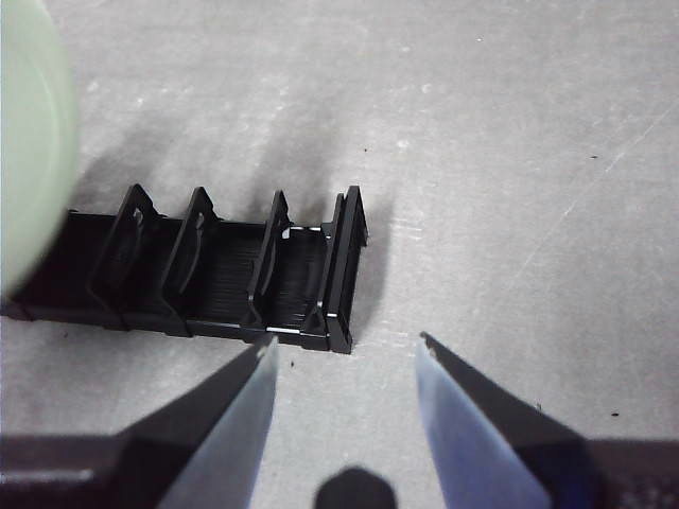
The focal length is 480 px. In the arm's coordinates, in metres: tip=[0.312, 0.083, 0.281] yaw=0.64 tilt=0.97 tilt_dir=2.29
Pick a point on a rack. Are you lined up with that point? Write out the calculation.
Rack: at (213, 275)
Where the gripper would land if lowered straight down: (382, 500)
Offset right in the image ≈ -0.148 m
Offset up in the image ≈ 0.183 m
Image right, in the arm's axes = (cos(yaw), sin(yaw)) = (cos(0.64), sin(0.64)) = (0.802, 0.597)
Image up, in the arm's axes = (-sin(yaw), cos(yaw)) = (-0.597, 0.802)
Move = offset right × image right + offset up × image up = -0.148 × (0.802, 0.597) + 0.183 × (-0.597, 0.802) = (-0.228, 0.058) m
Target = tip + move = (0.312, 0.083) + (-0.228, 0.058) = (0.084, 0.141) m
Distance to move = √((-0.228)² + 0.058²) = 0.235 m
Lined up (within 0.02 m)? 0.235 ≥ 0.02, so no
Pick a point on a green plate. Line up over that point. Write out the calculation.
Green plate: at (32, 138)
Where the gripper would land if lowered straight down: (382, 500)
Offset right in the image ≈ -0.174 m
Offset up in the image ≈ 0.146 m
Image right, in the arm's axes = (cos(yaw), sin(yaw)) = (cos(0.64), sin(0.64)) = (0.802, 0.597)
Image up, in the arm's axes = (-sin(yaw), cos(yaw)) = (-0.597, 0.802)
Move = offset right × image right + offset up × image up = -0.174 × (0.802, 0.597) + 0.146 × (-0.597, 0.802) = (-0.227, 0.013) m
Target = tip + move = (0.312, 0.083) + (-0.227, 0.013) = (0.085, 0.096) m
Distance to move = √((-0.227)² + 0.013²) = 0.227 m
Already lined up (within 0.02 m)? 0.227 ≥ 0.02, so no
